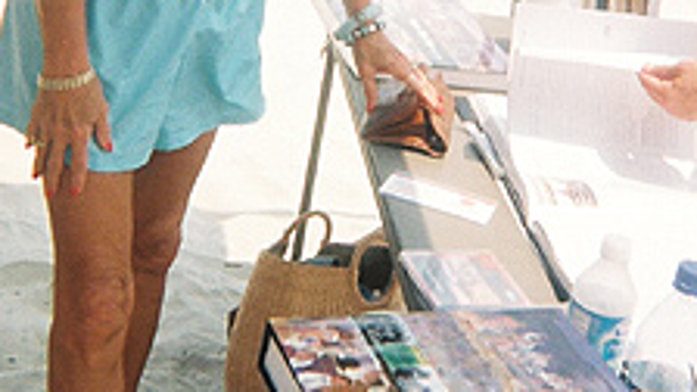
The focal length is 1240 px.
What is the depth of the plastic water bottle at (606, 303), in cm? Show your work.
Endpoints: (623, 236), (599, 356)
Physical size ≈ 14.0 cm
Size in the image = √((623 − 599)² + (356 − 236)²) = 122 px
Distance = focal length × physical size / size in the image = 1240 × 14.0 / 122 = 142.3 cm
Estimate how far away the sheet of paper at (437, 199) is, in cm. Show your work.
Endpoints: (383, 182), (493, 214)
Physical size ≈ 17.0 cm
Size in the image = √((493 − 383)² + (214 − 182)²) = 115 px
Distance = focal length × physical size / size in the image = 1240 × 17.0 / 115 = 183.3 cm
